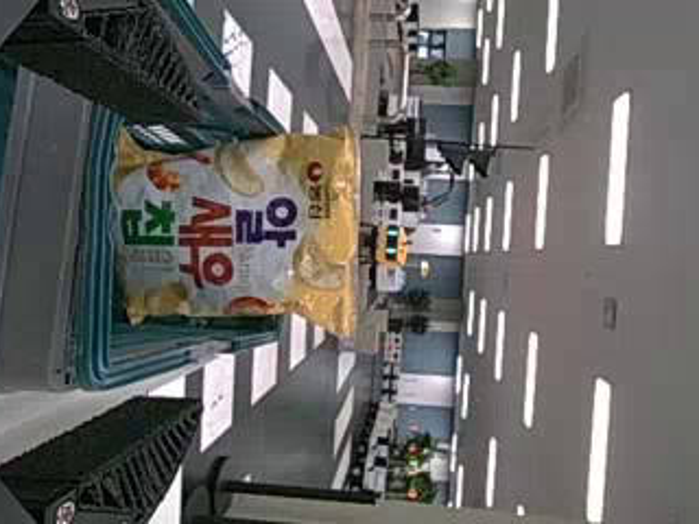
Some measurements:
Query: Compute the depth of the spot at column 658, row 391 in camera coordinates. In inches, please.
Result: about 118.4 inches
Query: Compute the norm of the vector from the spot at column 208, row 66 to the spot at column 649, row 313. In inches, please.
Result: about 144.7 inches
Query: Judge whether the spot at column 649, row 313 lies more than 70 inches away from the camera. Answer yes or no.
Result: yes
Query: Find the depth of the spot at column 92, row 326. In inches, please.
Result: about 7.9 inches
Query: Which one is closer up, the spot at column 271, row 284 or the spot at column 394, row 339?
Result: the spot at column 271, row 284
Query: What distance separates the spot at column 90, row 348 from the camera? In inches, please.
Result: about 7.9 inches
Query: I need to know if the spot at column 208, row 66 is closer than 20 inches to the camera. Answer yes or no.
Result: yes
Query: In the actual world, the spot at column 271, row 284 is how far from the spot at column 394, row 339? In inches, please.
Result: about 524.9 inches
